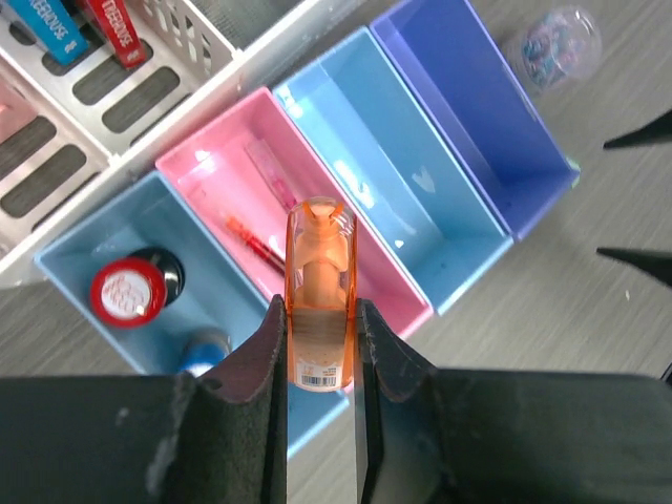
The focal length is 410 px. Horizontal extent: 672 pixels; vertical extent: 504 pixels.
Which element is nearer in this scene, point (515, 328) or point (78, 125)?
point (78, 125)

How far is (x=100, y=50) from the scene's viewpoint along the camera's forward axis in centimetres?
26.3

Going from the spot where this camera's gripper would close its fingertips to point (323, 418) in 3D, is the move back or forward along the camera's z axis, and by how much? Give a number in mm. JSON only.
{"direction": "forward", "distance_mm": 85}

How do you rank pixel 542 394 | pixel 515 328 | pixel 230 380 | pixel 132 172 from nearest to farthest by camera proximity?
pixel 542 394 → pixel 230 380 → pixel 132 172 → pixel 515 328

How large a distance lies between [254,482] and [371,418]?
0.028 meters

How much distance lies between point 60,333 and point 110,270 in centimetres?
10.0

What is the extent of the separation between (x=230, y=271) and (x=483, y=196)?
179 millimetres

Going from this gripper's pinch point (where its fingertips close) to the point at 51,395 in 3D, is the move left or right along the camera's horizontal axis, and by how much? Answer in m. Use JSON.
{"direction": "left", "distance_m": 0.019}

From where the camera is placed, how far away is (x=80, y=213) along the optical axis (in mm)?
200

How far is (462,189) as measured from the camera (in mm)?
275

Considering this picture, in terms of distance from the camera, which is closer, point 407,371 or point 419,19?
point 407,371

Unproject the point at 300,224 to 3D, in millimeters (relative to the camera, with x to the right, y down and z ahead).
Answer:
(-11, -9, 127)

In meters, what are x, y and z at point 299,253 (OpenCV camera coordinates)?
(-0.012, 0.000, 0.128)

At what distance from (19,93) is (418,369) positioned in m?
0.286

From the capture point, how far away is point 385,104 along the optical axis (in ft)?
0.912

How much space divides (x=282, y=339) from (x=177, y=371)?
0.505 feet

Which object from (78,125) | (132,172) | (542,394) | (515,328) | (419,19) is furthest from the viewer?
(515,328)

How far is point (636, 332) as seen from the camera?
1.357ft

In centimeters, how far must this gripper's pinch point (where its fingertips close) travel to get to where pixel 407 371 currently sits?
7.0

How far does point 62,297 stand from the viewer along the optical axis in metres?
0.263

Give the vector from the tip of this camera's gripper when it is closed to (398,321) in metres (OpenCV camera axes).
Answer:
(0.043, 0.025, 0.114)

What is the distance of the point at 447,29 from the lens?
0.952 feet

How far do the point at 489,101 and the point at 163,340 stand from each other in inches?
11.29

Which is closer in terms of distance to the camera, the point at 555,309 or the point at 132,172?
the point at 132,172

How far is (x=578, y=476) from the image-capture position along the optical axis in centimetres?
2.9

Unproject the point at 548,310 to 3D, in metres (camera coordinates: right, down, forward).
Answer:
(0.196, 0.052, 0.379)

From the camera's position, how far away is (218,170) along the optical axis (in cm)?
28.5
